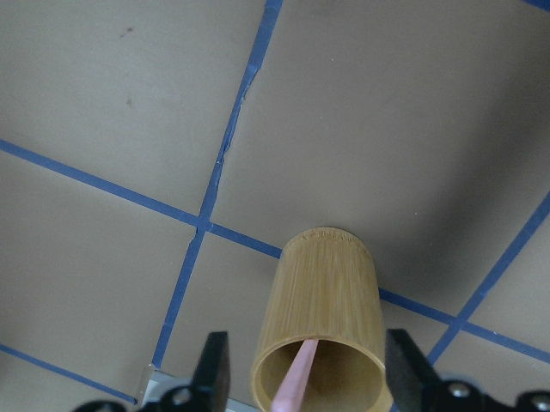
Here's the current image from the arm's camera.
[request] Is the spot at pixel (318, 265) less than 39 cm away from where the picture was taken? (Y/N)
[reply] Y.
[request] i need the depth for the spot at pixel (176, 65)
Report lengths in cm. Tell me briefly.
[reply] From the viewpoint of this photo, the spot at pixel (176, 65) is 28.9 cm away.
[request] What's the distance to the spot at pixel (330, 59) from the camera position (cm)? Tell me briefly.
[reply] The depth of the spot at pixel (330, 59) is 27.3 cm.
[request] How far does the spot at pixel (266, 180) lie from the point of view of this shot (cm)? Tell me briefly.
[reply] From where the picture was taken, the spot at pixel (266, 180) is about 31.6 cm away.
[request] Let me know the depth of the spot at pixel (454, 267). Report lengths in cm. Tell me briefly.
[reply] In camera coordinates, the spot at pixel (454, 267) has a depth of 32.3 cm.
